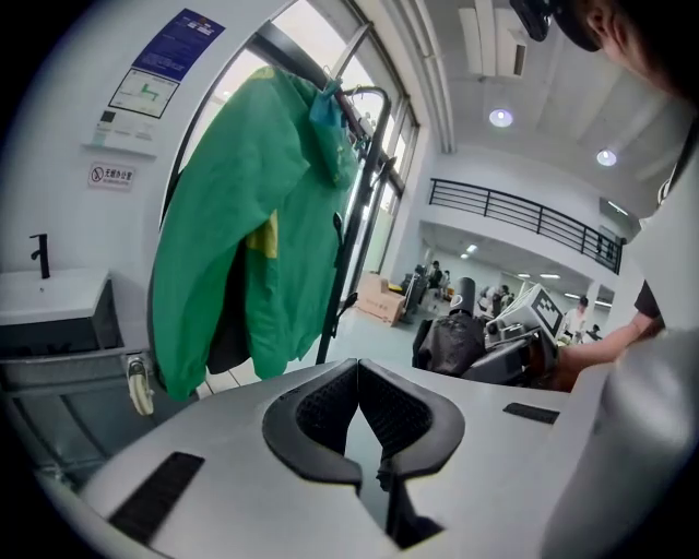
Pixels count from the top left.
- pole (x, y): (x=347, y=257)
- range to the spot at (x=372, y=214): 9.0 ft.
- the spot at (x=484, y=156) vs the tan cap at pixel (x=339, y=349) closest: Tan cap not visible.
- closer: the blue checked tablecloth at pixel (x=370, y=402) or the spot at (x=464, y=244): Not in this picture.
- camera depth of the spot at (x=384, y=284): 9.6 ft.
